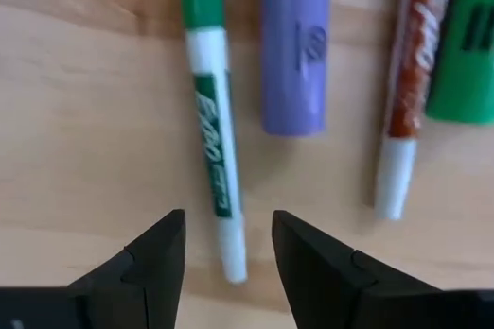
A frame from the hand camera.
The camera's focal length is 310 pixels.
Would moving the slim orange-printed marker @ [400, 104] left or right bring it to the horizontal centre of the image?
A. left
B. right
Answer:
A
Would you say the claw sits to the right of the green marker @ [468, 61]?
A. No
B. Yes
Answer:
A
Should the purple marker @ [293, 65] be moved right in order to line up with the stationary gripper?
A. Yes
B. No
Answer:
B
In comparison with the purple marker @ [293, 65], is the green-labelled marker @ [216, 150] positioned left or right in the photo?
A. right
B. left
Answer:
B
